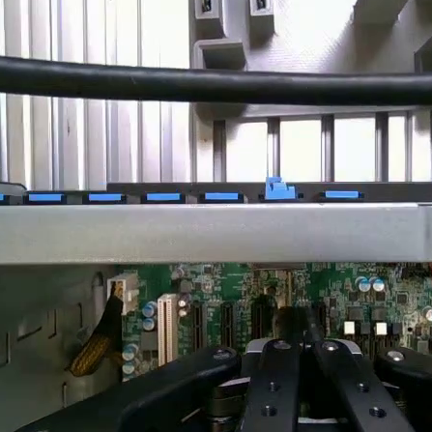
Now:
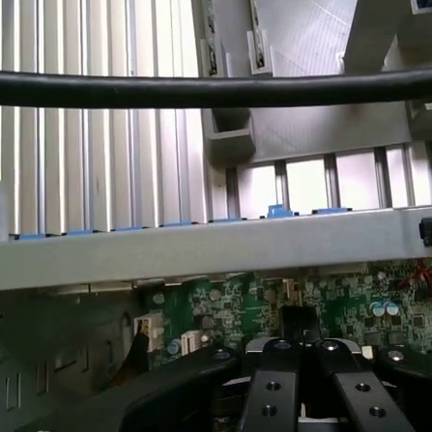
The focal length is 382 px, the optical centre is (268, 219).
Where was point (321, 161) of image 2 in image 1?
[318, 122]
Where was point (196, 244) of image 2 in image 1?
[186, 228]
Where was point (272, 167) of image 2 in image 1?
[264, 124]
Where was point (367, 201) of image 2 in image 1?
[363, 171]
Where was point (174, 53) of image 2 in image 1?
out of view
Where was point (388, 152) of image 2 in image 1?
[391, 118]
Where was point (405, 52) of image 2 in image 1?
[421, 7]
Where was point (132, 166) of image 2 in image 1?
[109, 110]
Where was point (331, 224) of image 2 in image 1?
[345, 216]
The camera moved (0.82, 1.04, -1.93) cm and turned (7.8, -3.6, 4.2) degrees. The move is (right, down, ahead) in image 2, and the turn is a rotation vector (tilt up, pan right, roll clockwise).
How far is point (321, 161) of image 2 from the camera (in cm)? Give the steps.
In image 1: (318, 122)
Lens distortion: small
With the camera's turn undone = (318, 122) rotated by (-7.8, 3.6, -4.2) degrees = (336, 171)
Parallax in x = 336 − 321 = 15 px
Pixels from centre = 336 − 268 = 68 px
Depth = (focal length × move right − pixels from centre × move ahead) ÷ parallax = (382 × 0.82 − 68 × (-1.93)) ÷ 15 = (313.24 − (-131.24)) ÷ 15 = 444.48 ÷ 15 = 29.6 cm
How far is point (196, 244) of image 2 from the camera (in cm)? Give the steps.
In image 1: (186, 228)
Lens distortion: small
With the camera's turn undone = (186, 228) rotated by (-7.8, 3.6, -4.2) degrees = (213, 285)
Parallax in y = 285 − 244 = 41 px
Pixels from centre = 285 − 219 = 66 px
Depth = (focal length × move down − pixels from centre × move ahead) ÷ parallax = (382 × 1.04 − 66 × (-1.93)) ÷ 41 = (397.28 − (-127.38)) ÷ 41 = 524.66 ÷ 41 = 12.8 cm
